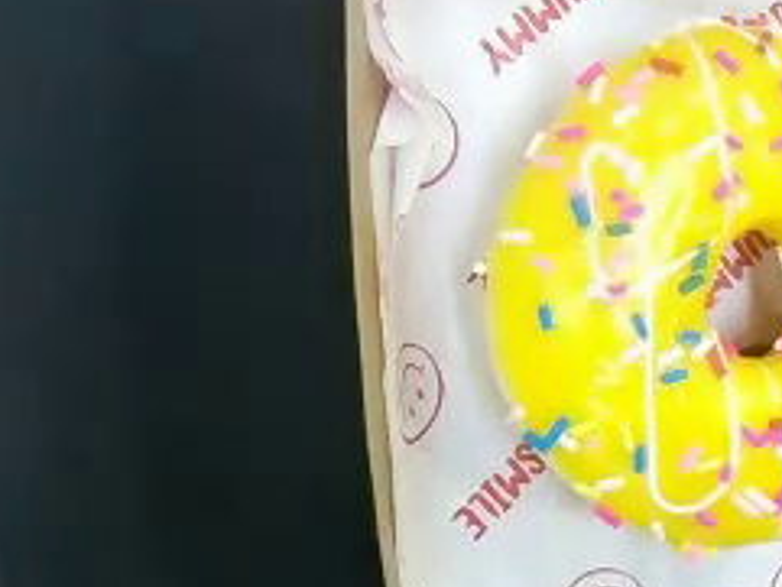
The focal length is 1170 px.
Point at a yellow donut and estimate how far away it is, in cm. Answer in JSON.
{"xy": [731, 131], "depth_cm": 18.5}
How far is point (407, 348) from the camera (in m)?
0.21
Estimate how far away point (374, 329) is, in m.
0.19
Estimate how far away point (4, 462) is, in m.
0.21
